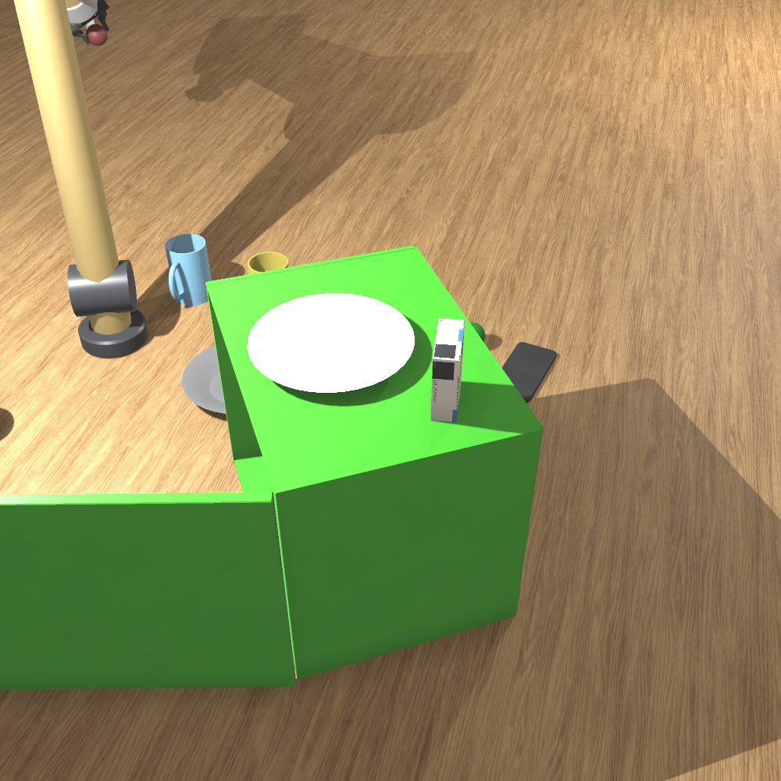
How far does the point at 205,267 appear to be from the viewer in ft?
5.409

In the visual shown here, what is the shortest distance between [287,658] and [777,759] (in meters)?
0.554

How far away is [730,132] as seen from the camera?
2.269 meters

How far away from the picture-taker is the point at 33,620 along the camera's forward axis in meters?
0.971

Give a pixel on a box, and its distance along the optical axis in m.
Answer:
(447, 369), 0.901 m

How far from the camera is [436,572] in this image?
1.028 meters

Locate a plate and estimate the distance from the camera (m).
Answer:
(330, 343), 1.046 m

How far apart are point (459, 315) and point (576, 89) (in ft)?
5.369

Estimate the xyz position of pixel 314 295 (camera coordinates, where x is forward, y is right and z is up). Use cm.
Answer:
(110.1, -9.3, 11.6)

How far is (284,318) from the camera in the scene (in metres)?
1.072

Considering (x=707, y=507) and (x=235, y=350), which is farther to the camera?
(x=707, y=507)

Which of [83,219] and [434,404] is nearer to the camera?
[434,404]

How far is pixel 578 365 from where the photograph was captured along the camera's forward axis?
5.039ft

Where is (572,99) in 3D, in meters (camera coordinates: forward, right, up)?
(2.434, 0.492, 0.788)

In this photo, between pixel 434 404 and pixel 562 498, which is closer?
pixel 434 404

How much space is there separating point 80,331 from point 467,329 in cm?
79.0

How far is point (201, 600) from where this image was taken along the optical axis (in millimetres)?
953

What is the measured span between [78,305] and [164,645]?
697 mm

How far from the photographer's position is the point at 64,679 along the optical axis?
1043 millimetres
